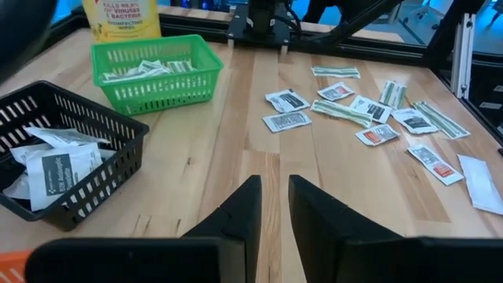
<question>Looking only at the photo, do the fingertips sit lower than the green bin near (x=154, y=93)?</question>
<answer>Yes.</answer>
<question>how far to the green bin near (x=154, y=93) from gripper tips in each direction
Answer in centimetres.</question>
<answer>14 cm left, 1 cm up and 23 cm forward.</answer>
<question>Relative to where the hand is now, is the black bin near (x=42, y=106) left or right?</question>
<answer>Left.</answer>
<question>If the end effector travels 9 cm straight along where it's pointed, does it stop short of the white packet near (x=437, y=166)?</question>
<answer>Yes.</answer>
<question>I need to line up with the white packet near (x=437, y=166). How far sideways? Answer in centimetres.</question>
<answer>22 cm right.</answer>
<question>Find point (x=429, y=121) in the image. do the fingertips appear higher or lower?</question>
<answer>Lower.</answer>
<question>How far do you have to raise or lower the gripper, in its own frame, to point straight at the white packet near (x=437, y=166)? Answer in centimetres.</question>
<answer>8 cm down.</answer>
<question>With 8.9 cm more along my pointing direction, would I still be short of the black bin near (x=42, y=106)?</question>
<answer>Yes.</answer>
